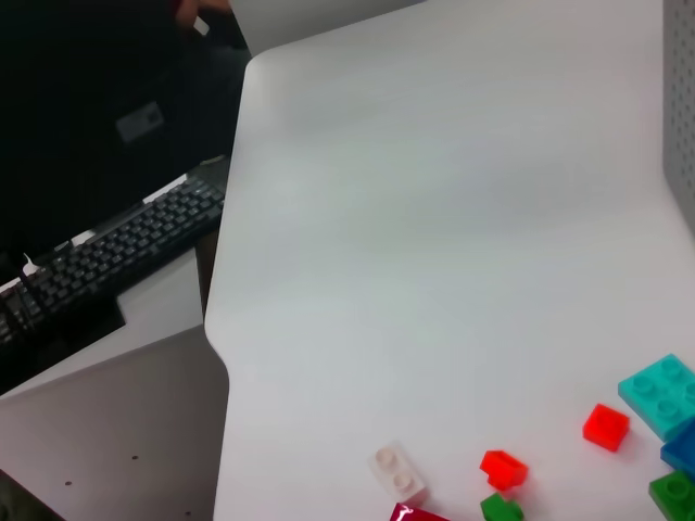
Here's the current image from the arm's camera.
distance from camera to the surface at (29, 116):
0.681 metres
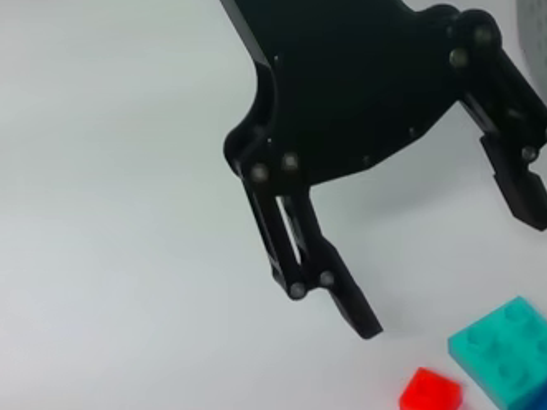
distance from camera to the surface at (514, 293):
0.372 metres
